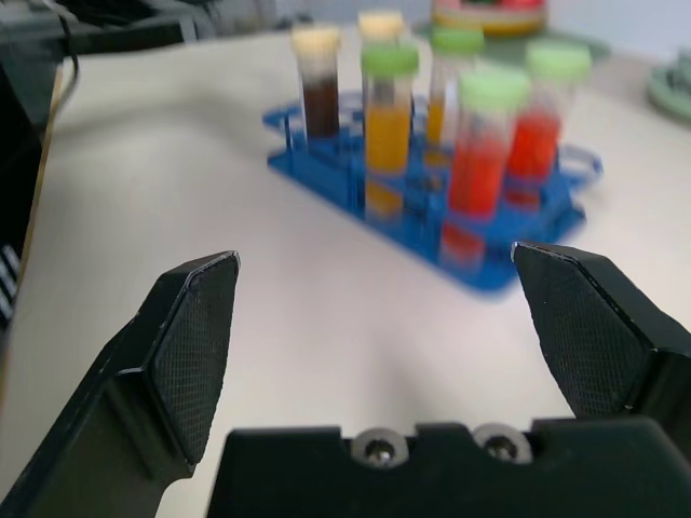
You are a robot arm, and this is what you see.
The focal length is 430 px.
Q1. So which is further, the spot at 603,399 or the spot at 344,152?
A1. spot at 344,152

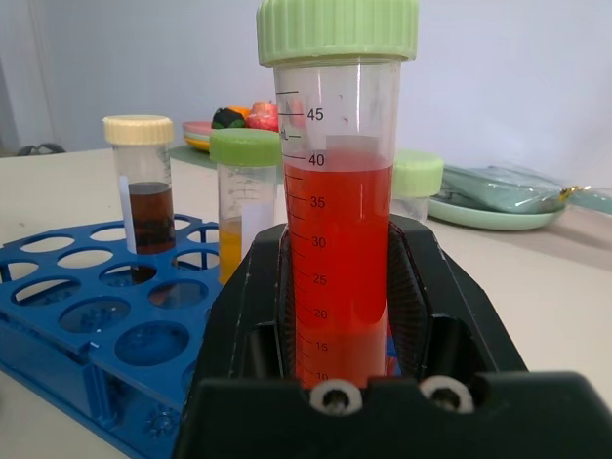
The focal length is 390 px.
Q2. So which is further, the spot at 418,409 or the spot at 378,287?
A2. spot at 378,287

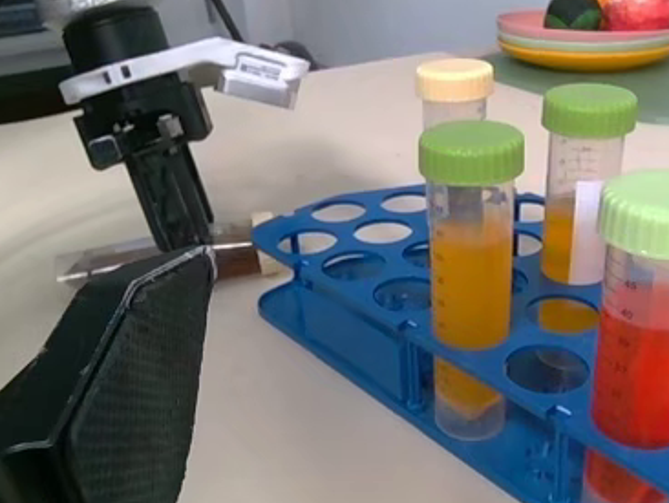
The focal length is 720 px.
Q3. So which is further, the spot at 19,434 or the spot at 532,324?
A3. spot at 532,324

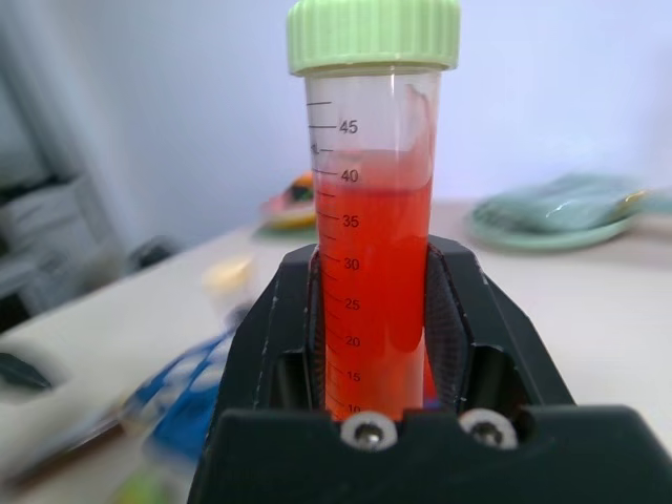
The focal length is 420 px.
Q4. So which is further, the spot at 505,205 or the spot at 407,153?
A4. spot at 505,205

